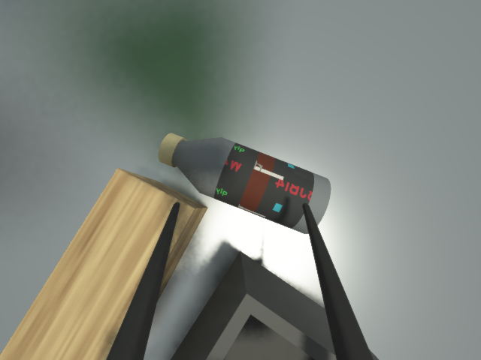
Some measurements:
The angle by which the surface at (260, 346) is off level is 0°.
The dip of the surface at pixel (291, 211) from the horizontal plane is 33°.
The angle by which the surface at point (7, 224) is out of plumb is 90°.
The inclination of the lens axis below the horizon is 82°.
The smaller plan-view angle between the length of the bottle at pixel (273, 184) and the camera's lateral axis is 21°.
